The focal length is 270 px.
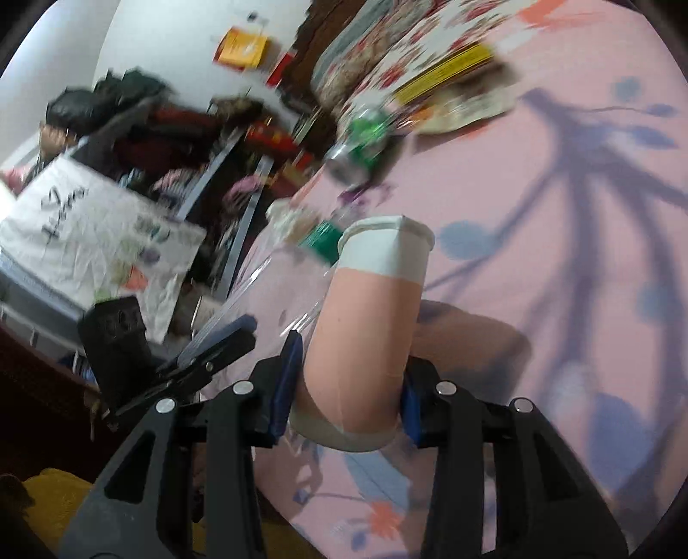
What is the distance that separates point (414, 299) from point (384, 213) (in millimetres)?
153

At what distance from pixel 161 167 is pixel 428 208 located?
74.70 inches

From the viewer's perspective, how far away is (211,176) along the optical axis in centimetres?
155.3

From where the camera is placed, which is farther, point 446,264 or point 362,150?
point 362,150

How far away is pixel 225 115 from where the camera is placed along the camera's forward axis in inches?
67.63

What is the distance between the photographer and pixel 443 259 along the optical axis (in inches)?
5.97

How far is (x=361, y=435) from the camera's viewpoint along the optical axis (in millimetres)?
75

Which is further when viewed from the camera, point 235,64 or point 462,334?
point 235,64

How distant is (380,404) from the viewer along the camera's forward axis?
7.9cm

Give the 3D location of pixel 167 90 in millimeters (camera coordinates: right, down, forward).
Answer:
(-1694, -1791, 1634)

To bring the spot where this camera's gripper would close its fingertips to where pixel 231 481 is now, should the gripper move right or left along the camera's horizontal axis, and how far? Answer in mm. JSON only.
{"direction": "left", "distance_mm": 25}

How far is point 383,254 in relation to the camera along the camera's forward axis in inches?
3.55

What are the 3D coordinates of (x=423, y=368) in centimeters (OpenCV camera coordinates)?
(2.9, 3.3, 8.7)

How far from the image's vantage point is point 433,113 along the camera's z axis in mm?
199

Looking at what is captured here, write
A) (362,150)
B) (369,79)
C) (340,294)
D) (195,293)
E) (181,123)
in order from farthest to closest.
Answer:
(181,123)
(195,293)
(369,79)
(362,150)
(340,294)

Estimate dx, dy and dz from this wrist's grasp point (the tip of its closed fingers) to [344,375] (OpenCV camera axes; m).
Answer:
(-0.001, -0.005, -0.049)

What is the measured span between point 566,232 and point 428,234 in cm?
7.2

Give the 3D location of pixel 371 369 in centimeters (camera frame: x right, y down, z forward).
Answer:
(0.9, 3.0, 8.1)

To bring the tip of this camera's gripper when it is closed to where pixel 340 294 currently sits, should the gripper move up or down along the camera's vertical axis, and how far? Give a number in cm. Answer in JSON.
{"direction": "up", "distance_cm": 3.0}

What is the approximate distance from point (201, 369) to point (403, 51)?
1201mm

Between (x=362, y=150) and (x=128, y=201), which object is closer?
(x=362, y=150)

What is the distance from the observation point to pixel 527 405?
2.38 inches

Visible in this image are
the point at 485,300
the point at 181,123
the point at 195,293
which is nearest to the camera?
the point at 485,300

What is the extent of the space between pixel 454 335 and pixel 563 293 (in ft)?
0.197

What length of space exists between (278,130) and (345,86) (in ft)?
3.811

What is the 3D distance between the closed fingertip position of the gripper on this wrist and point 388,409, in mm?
52

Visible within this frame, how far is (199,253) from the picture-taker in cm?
133.3
